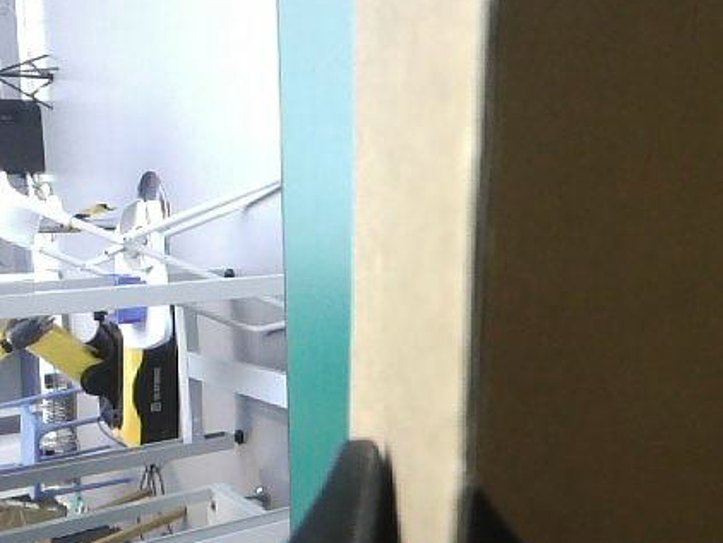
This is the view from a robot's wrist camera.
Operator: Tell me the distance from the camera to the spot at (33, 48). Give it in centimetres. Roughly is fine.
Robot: 518 centimeters
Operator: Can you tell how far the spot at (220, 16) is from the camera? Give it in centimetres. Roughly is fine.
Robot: 288 centimeters
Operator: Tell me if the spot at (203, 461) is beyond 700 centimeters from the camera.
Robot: no
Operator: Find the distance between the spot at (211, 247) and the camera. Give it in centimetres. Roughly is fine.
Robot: 298 centimeters
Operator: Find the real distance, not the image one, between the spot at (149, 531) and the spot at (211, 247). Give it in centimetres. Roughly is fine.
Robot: 99 centimeters
